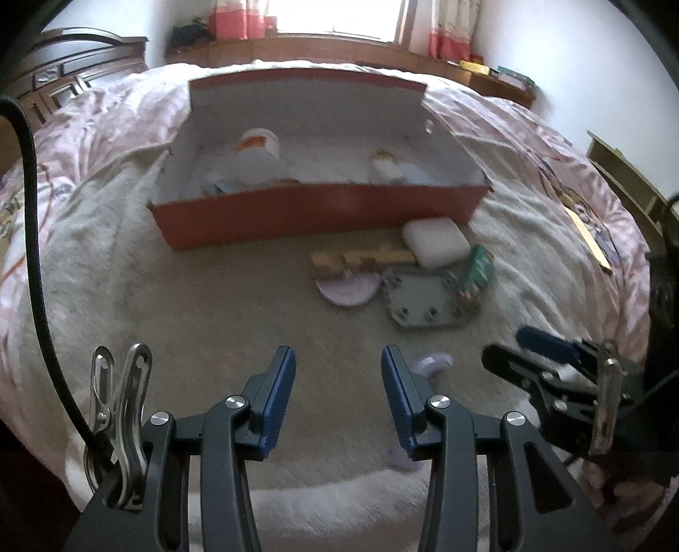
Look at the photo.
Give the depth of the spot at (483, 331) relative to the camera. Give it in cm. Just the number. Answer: 17.8
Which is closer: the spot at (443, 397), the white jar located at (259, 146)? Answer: spot at (443, 397)
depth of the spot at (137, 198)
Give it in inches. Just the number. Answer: 7.7
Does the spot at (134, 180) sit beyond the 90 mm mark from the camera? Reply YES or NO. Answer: YES.
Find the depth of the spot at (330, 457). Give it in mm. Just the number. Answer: 123
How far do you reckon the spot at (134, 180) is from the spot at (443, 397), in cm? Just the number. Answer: 34.2
